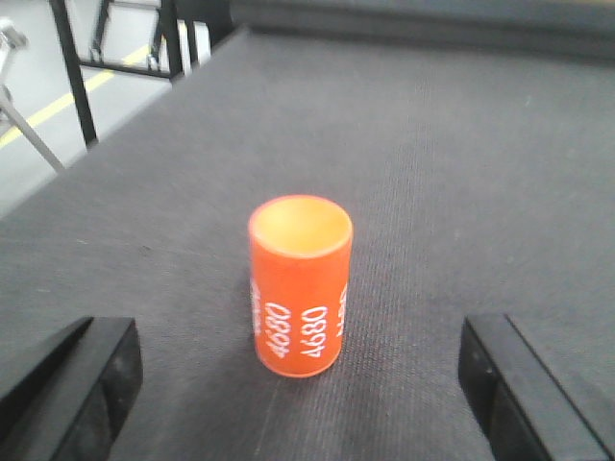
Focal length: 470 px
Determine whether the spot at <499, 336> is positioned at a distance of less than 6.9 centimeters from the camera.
nope
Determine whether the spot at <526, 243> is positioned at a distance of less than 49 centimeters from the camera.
yep
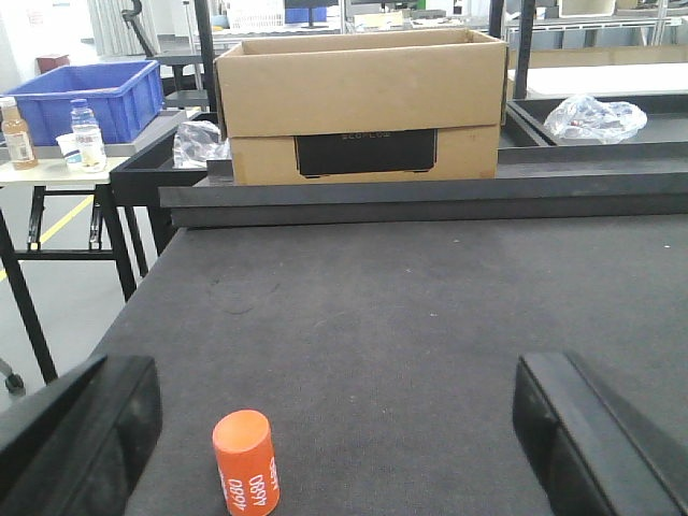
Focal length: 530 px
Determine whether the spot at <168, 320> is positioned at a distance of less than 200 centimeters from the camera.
yep
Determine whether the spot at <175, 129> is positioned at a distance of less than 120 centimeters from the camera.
nope
